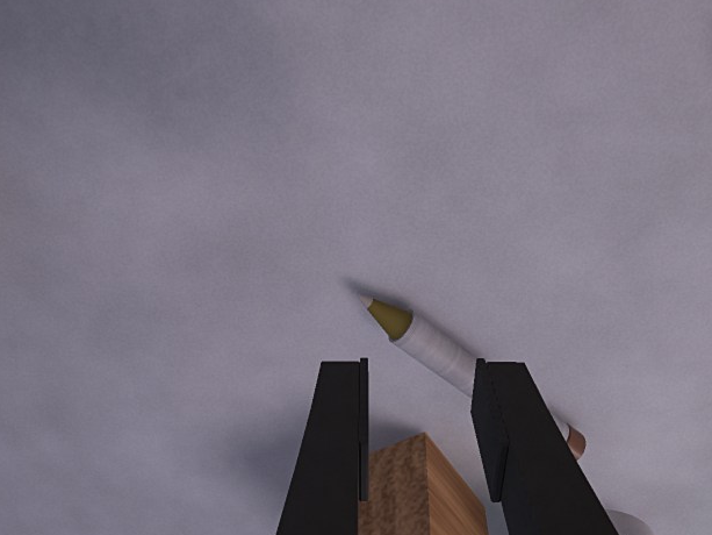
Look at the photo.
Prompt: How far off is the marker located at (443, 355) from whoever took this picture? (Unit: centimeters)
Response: 17.3

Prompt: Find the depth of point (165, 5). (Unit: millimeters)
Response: 137

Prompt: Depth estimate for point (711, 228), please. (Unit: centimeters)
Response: 15.8

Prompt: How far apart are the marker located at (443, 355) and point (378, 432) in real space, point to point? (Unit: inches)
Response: 2.0

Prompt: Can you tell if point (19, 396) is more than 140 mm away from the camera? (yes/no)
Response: Yes

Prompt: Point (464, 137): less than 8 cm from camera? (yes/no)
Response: No

